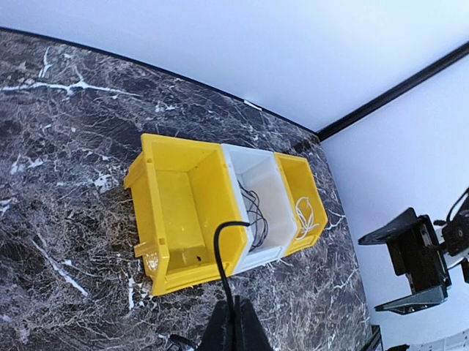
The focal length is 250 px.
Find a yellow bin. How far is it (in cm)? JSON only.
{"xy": [178, 182], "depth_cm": 37.2}
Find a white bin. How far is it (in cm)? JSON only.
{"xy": [253, 167], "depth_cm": 44.9}
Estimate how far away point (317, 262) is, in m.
0.53
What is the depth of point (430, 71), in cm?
58.2
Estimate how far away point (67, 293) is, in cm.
21.2
